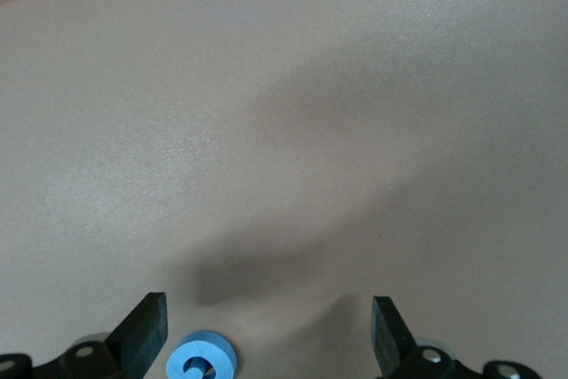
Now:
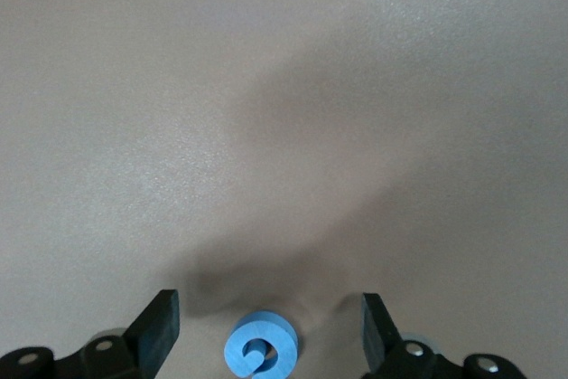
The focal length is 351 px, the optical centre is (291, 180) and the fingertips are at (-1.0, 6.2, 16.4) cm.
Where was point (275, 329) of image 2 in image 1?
[214, 349]
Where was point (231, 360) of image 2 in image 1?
[172, 375]
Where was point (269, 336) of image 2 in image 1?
[208, 355]
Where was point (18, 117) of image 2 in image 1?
out of view
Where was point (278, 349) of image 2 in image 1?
[216, 368]
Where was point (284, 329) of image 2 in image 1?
[223, 350]
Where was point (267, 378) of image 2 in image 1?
out of view
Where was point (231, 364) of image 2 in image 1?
[172, 378]
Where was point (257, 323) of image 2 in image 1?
[197, 342]
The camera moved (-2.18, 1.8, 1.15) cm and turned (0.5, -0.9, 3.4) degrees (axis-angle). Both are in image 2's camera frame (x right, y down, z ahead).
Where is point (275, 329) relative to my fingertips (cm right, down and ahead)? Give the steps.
Same point in image 1: (214, 349)
Lens distortion: small
Without the rotation = (214, 349) rotated by (-0.5, 0.9, -3.4) degrees = (230, 356)
Disparity in x = 230 − 275 = -45 px
Pixels from centre = 230 − 291 = -61 px
Depth = (focal length × move right − pixels from centre × move ahead) ÷ disparity = (351 × (-2.18) − (-61) × 1.15) ÷ (-45) = (-765.18 − (-70.15)) ÷ (-45) = -695.03 ÷ (-45) = 15.4 cm
Right of the camera = (x − centre x) × depth ÷ focal length = (275 − 291) × 15.4 ÷ 351 = -0.7 cm
Down from the camera = (y − centre y) × depth ÷ focal length = (329 − 180) × 15.4 ÷ 351 = 6.5 cm
From the fingertips = (right, down, depth) − fingertips = (-0.7, 6.5, 15.4) − (-1.0, 6.2, 16.4) = (0.3, 0.3, -1.0) cm
Between the fingers? yes
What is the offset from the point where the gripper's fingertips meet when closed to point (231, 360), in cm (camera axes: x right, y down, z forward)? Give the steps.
Same point in image 1: (172, 375)
Lens distortion: small
Without the rotation = (172, 375) rotated by (-0.5, 0.9, -3.4) degrees = (189, 385)
Disparity in x = 189 − 231 = -42 px
Pixels from centre = 189 − 291 = -102 px
Depth = (focal length × move right − pixels from centre × move ahead) ÷ disparity = (351 × (-2.18) − (-102) × 1.15) ÷ (-42) = (-765.18 − (-117.3)) ÷ (-42) = -647.88 ÷ (-42) = 15.4 cm
Right of the camera = (x − centre x) × depth ÷ focal length = (231 − 291) × 15.4 ÷ 351 = -2.6 cm
Down from the camera = (y − centre y) × depth ÷ focal length = (360 − 180) × 15.4 ÷ 351 = 7.9 cm
From the fingertips = (right, down, depth) − fingertips = (-2.6, 7.9, 15.4) − (-1.0, 6.2, 16.4) = (-1.6, 1.7, -1.0) cm
Between the fingers? maybe
